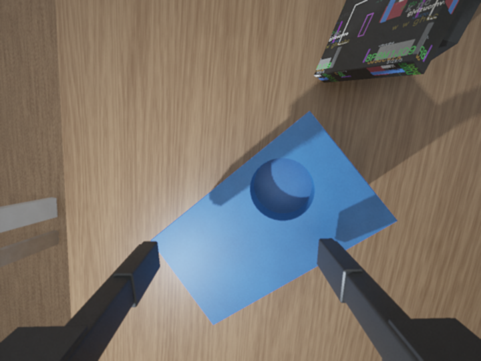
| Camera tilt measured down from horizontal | 75° |
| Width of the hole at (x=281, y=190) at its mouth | 3.8 cm |
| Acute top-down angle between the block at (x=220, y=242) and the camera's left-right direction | 39° |
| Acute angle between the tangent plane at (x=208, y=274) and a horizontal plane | 0° |
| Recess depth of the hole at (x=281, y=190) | 1.5 cm |
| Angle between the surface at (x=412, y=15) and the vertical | 39° |
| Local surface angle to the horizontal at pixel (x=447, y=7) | 39° |
